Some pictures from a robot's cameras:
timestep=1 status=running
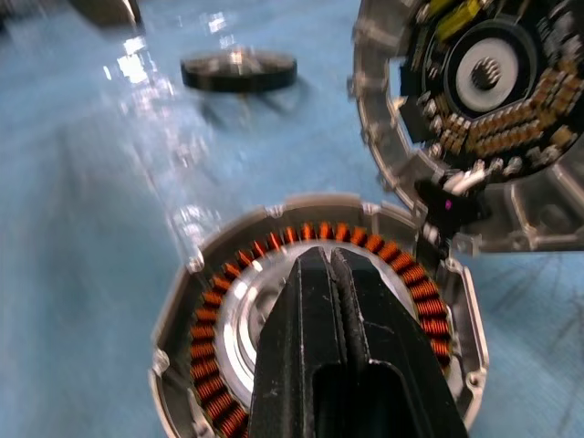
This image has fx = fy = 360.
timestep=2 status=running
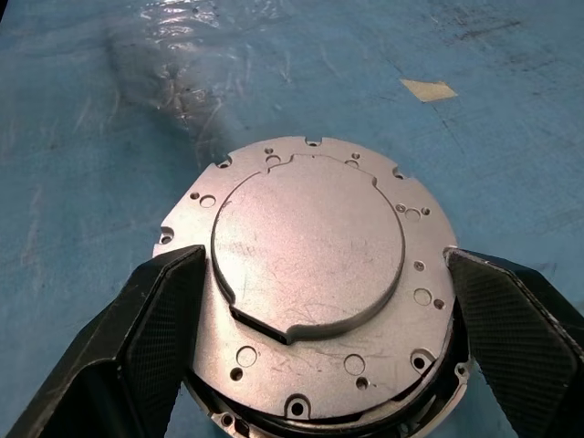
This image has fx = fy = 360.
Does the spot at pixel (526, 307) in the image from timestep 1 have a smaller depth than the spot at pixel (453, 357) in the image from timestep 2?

no

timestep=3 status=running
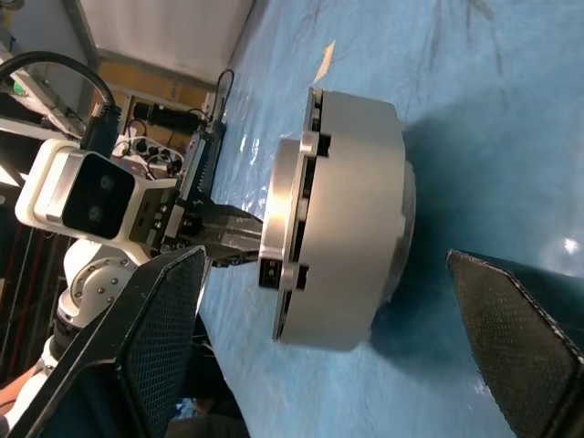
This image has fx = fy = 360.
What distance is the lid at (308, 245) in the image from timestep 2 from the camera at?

94 mm

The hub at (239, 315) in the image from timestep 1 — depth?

112 mm

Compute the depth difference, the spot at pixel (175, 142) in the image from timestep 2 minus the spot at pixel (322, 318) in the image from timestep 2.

117 mm

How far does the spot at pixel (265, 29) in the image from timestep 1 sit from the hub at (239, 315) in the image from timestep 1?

380 mm

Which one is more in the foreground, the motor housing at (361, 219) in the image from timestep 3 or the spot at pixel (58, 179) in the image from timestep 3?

the motor housing at (361, 219) in the image from timestep 3

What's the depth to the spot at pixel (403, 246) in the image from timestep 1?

123 mm

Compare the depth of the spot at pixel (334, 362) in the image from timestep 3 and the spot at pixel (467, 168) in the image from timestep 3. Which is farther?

the spot at pixel (334, 362) in the image from timestep 3

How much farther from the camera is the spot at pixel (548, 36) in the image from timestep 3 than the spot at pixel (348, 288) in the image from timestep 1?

21 mm

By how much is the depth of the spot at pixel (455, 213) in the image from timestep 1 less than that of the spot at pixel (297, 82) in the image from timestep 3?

231 mm

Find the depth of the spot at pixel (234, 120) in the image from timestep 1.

260 mm

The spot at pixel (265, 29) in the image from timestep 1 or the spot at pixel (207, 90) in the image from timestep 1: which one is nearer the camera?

the spot at pixel (207, 90) in the image from timestep 1

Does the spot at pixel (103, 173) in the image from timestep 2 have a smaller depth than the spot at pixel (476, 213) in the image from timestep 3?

no

